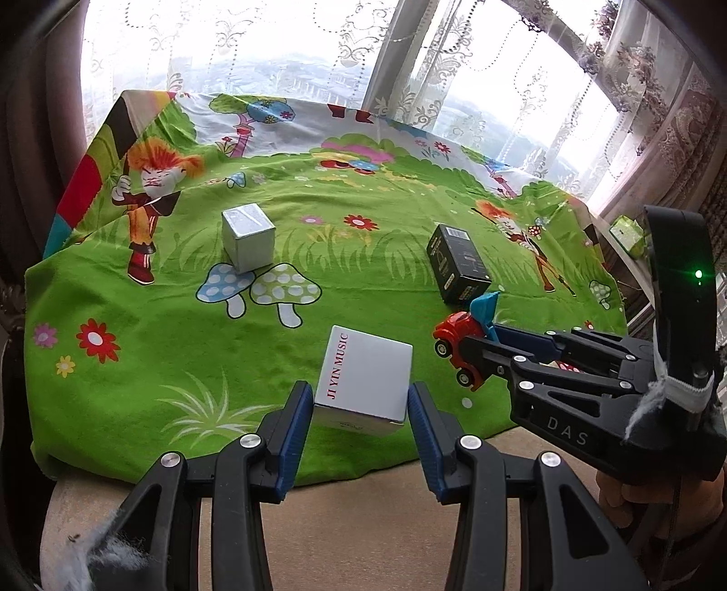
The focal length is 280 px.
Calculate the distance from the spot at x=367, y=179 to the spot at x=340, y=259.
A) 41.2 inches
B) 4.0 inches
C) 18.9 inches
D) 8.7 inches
D
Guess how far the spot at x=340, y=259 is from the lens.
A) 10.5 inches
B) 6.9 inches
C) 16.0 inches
A
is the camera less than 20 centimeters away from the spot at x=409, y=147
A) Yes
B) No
B
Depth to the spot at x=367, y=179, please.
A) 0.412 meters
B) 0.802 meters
A
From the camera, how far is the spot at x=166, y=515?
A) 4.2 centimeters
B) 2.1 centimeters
A
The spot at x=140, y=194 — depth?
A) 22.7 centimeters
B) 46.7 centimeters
A
